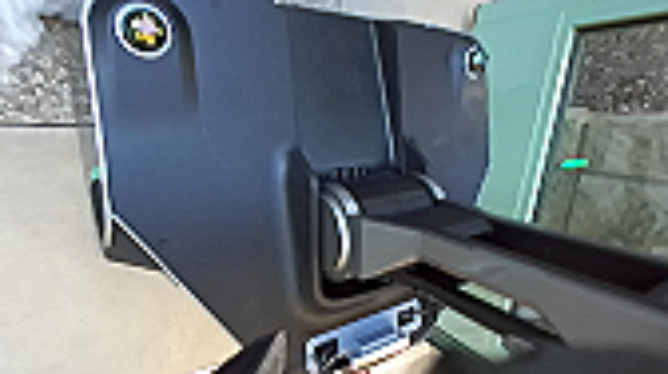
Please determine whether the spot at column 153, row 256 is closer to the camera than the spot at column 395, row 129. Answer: yes
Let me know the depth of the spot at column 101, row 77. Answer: Around 14.9 in.
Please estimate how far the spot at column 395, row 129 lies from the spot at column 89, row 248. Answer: They're about 23.0 in apart.
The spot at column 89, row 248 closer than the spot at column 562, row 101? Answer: yes
